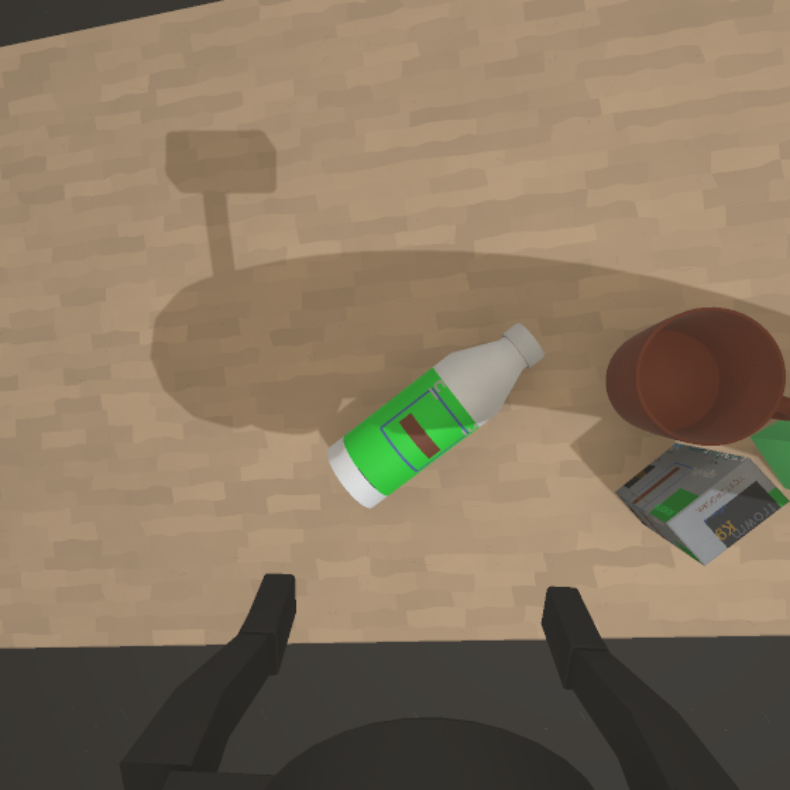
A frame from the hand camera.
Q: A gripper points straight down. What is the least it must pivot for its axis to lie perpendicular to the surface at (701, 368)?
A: 0 deg
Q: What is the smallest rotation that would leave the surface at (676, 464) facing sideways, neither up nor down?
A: 0 deg
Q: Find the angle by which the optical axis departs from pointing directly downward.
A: 8 deg
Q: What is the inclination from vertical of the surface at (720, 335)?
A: 3 deg
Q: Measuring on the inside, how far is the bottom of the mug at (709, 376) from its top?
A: 61 mm
